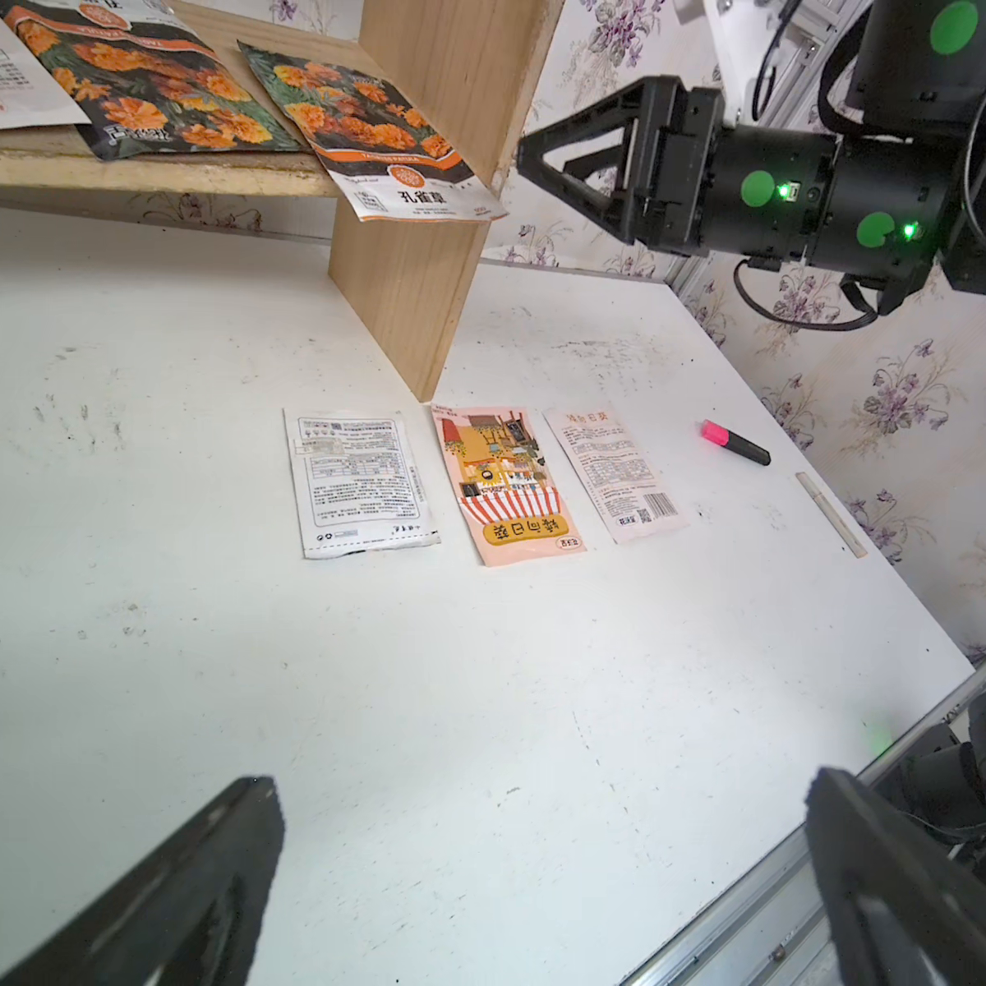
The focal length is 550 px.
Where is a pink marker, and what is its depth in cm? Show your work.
Pixel: (728, 440)
Opposite edges: (701, 426), (770, 460)
Size in pixels = √((770 - 701)² + (460 - 426)²) = 77 px
Real size ≈ 10.7 cm
Distance = focal length · real size / size in pixels = 550 · 10.7 / 77 = 76.4 cm
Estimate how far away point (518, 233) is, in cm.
82.0
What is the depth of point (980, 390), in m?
0.718
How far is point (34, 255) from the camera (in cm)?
47.2
